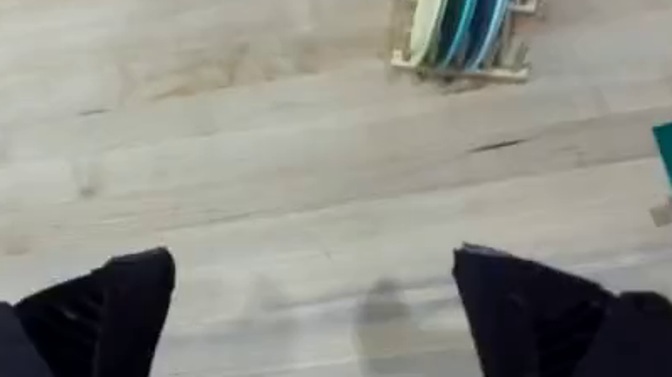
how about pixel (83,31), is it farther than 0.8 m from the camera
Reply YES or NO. NO.
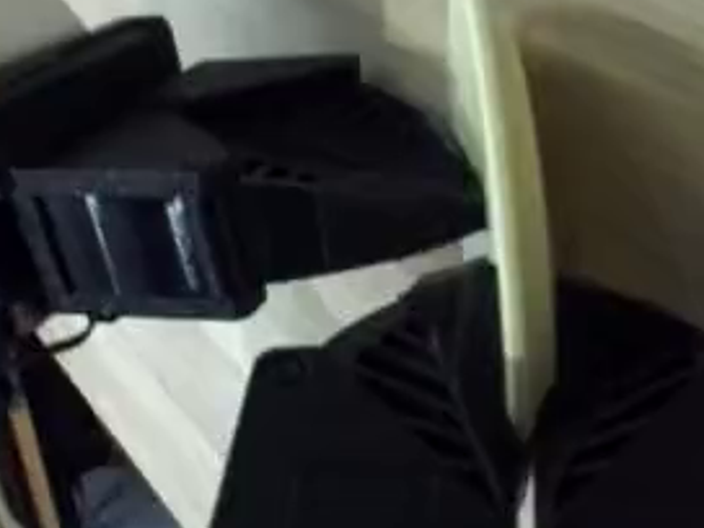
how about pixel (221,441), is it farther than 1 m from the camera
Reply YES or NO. NO.
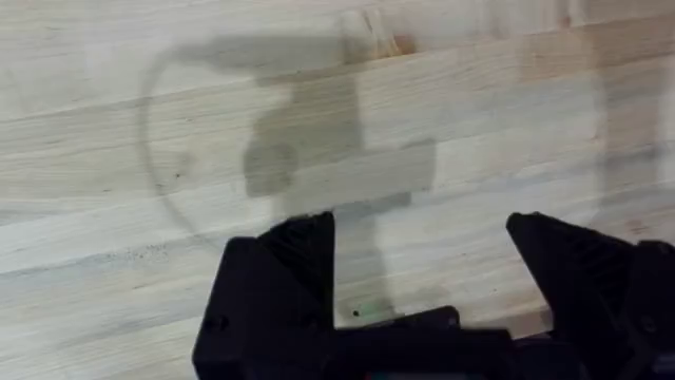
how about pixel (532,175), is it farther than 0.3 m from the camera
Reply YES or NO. YES.
